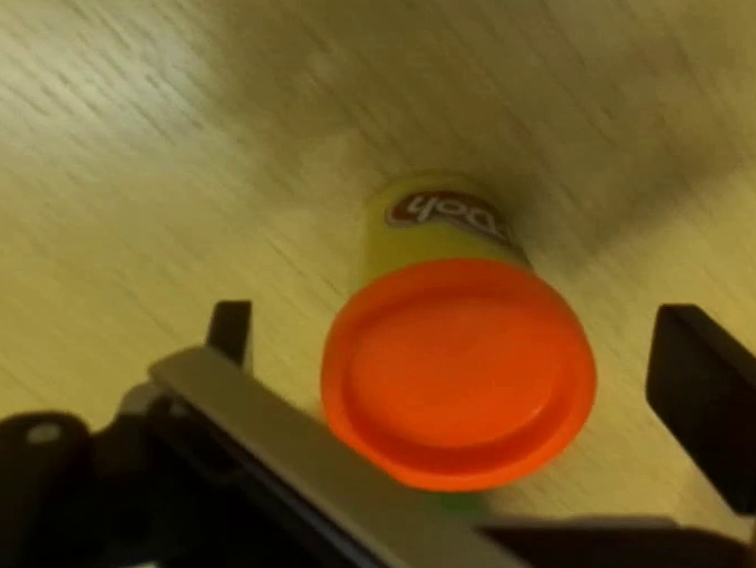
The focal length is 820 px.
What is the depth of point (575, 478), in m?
0.23
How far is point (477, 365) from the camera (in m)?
0.15
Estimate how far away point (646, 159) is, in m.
0.18
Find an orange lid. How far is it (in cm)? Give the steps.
Location: (459, 374)
Edge pixels: (322, 374), (593, 374)
Span in the image = 593 - 322 = 271 px
True span ≈ 5.0 cm
Distance = focal length · true span / span in the image = 820 · 5.0 / 271 = 15.1 cm
